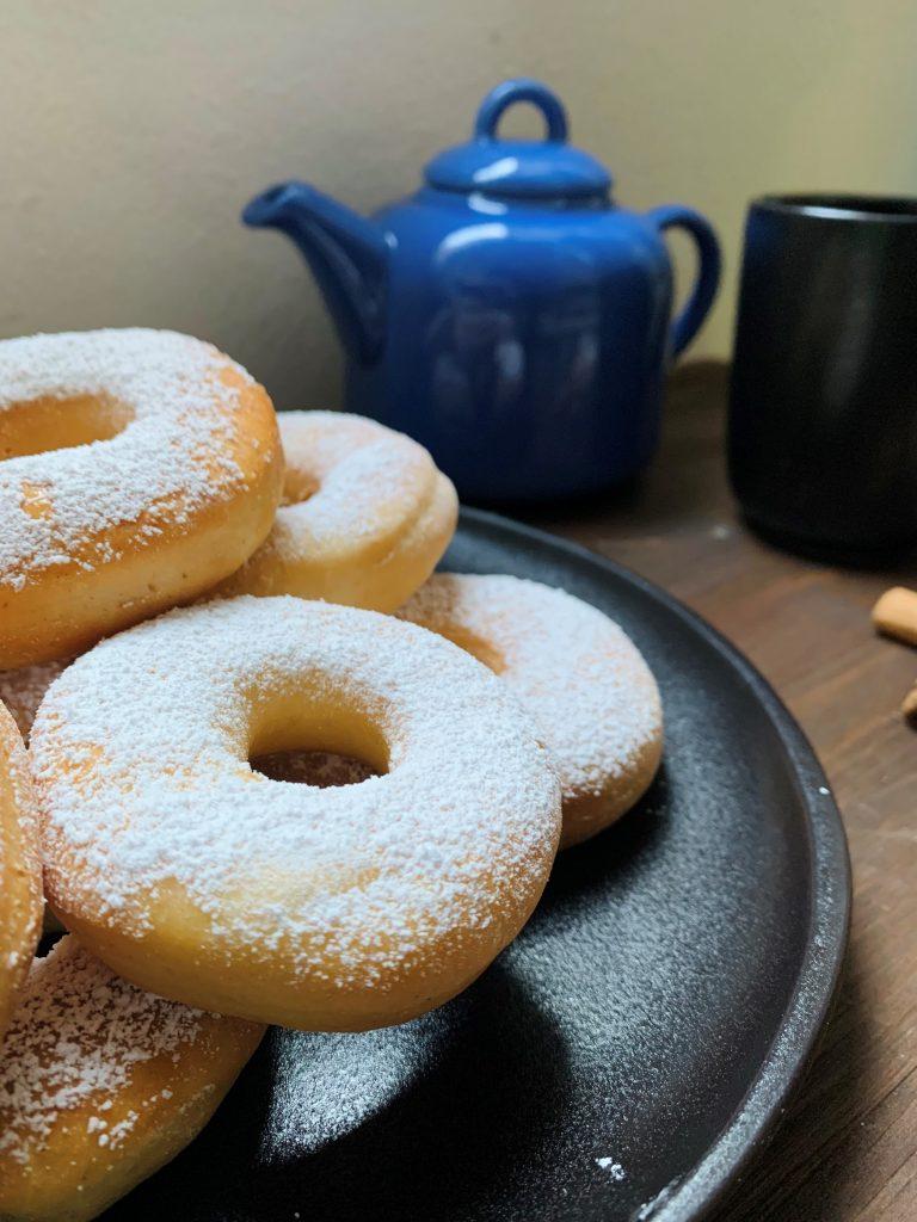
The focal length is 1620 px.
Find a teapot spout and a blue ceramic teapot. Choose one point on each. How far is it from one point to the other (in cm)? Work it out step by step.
Teapot spout: pixel (334, 259), depth ≈ 66.4 cm
Blue ceramic teapot: pixel (508, 308), depth ≈ 65.9 cm
Gap in the image plane ≈ 7.4 cm
Depth gap = 66.4 - 65.9 = 0.5 cm
Distance = √(gap in the image plane² + depth gap²) = √(7.4² + 0.5²) = 7.4 cm
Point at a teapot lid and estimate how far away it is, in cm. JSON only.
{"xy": [519, 156], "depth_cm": 67.2}
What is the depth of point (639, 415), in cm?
70.9
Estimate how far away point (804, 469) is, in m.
0.680
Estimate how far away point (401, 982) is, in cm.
41.6
